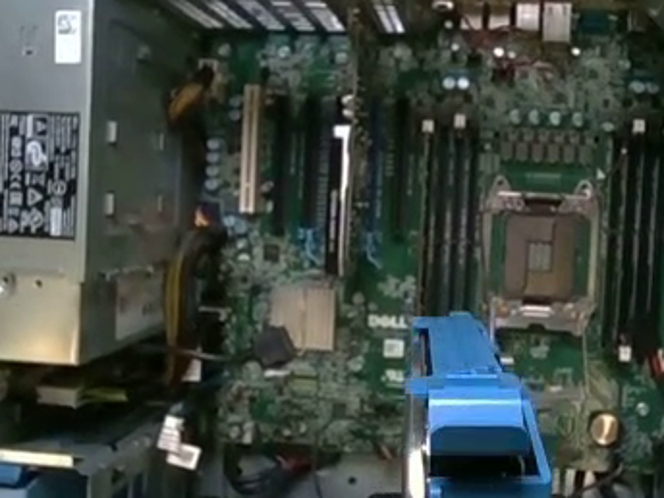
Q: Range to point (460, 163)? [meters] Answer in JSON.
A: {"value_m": 0.503}
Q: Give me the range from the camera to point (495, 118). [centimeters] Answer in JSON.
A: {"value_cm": 50.0}
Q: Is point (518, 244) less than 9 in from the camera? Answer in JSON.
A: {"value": false}
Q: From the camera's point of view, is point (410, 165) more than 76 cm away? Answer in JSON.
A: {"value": false}
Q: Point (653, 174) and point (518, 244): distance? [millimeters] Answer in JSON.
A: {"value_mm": 100}
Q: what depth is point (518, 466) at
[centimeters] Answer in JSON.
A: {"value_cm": 12.0}
